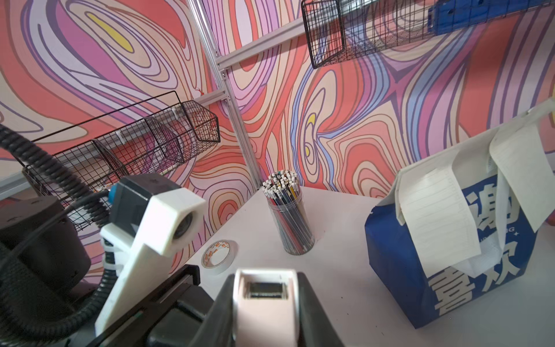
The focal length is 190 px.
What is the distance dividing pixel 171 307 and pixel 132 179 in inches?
3.38

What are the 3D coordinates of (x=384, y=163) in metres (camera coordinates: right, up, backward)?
(0.315, 0.025, -0.523)

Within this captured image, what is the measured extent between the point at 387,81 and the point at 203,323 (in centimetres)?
52.7

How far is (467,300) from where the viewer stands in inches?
11.75

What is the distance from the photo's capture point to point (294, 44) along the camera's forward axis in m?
0.509

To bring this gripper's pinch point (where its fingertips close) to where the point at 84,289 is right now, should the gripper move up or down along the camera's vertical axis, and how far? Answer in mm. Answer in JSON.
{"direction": "down", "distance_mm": 38}

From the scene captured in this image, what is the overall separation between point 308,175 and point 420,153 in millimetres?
329

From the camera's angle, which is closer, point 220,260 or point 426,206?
point 426,206

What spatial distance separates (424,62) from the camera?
384mm

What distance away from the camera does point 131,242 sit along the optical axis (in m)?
0.118

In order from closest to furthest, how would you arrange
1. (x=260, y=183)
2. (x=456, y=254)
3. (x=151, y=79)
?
(x=456, y=254) → (x=151, y=79) → (x=260, y=183)

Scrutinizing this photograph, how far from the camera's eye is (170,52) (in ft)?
1.900

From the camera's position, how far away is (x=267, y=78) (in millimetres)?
609

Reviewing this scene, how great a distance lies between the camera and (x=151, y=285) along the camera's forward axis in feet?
0.467

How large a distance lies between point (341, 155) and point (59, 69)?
0.711m

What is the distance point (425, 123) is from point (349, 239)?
0.300 m

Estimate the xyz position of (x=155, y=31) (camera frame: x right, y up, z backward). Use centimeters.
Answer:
(-31.7, 37.4, -54.7)

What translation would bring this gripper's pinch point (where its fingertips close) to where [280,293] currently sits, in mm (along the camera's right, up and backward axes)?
(5, 3, 14)

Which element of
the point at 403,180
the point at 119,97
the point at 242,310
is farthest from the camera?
the point at 119,97

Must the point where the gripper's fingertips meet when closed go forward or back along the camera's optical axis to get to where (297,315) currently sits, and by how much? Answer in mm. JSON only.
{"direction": "back", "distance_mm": 20}

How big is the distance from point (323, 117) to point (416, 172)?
0.385m

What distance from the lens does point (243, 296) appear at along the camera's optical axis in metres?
0.079

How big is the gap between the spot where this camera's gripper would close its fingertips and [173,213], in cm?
6.3

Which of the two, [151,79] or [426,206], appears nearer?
[426,206]

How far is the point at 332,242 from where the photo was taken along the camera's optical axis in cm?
48.7

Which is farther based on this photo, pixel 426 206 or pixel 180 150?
pixel 180 150

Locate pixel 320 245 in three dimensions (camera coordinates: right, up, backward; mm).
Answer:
(132, -171, -491)
